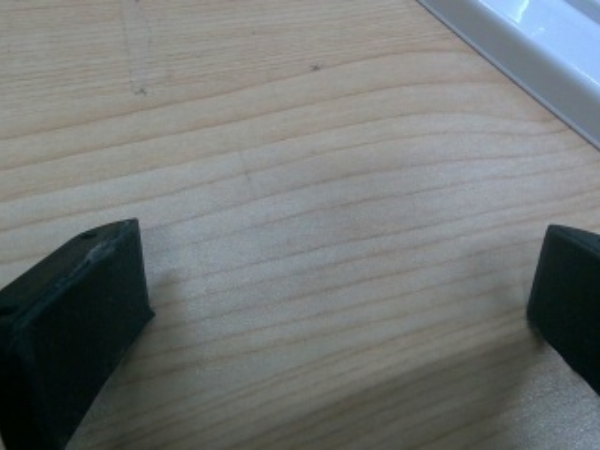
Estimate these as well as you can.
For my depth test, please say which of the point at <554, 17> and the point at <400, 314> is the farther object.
the point at <554, 17>
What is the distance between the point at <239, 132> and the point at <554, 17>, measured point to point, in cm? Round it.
11 cm
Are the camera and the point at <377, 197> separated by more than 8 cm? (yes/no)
yes
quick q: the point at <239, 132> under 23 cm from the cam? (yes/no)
yes
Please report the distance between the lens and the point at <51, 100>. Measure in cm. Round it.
12 cm
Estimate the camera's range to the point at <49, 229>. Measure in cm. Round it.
10 cm
